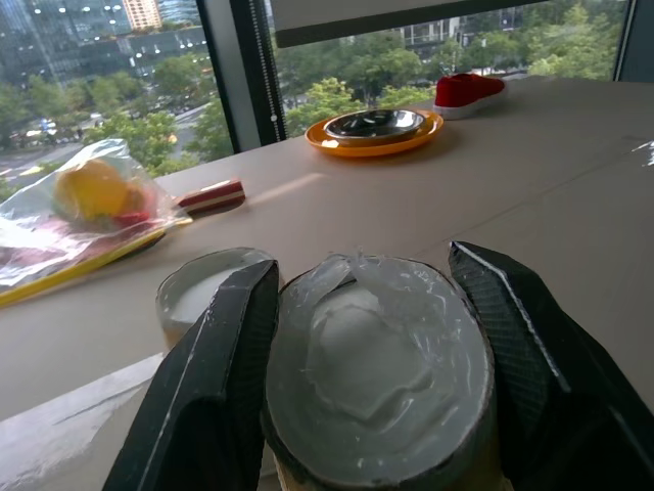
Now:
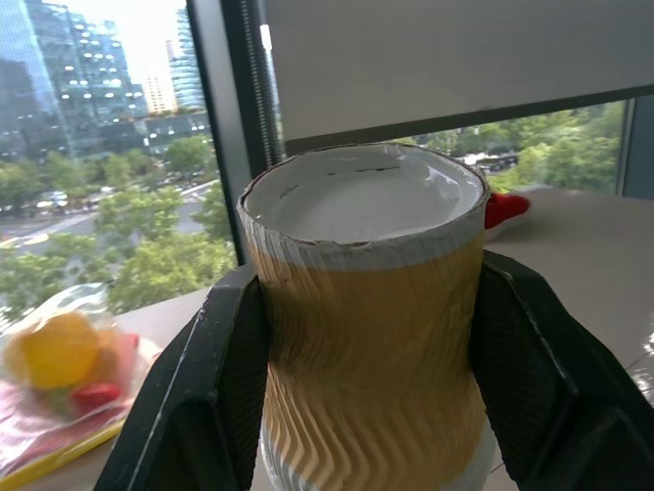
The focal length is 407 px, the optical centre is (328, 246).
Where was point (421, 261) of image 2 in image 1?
moved
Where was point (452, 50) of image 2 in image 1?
out of view
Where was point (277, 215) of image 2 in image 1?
moved
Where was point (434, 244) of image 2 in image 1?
moved
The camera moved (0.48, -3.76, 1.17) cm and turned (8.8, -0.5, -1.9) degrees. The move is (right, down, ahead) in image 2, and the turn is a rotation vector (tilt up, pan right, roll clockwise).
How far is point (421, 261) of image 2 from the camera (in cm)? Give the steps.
In image 1: it moved, so can't triangulate
Depth ≈ 7.0 cm
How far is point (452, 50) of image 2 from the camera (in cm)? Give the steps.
In image 1: out of view, so can't triangulate
Depth ≈ 81.6 cm
